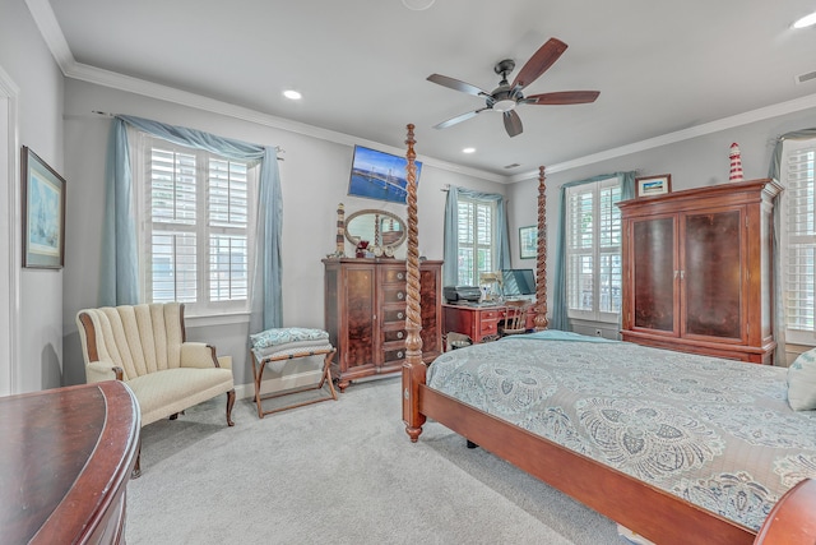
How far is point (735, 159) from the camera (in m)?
3.25
